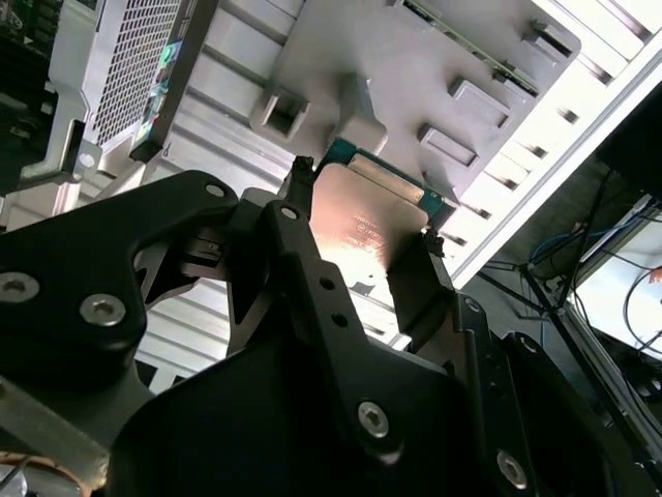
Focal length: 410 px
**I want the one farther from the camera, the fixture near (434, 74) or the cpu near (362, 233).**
fixture

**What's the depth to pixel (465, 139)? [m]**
0.383

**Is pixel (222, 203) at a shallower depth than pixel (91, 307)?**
no

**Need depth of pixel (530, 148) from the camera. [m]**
0.397

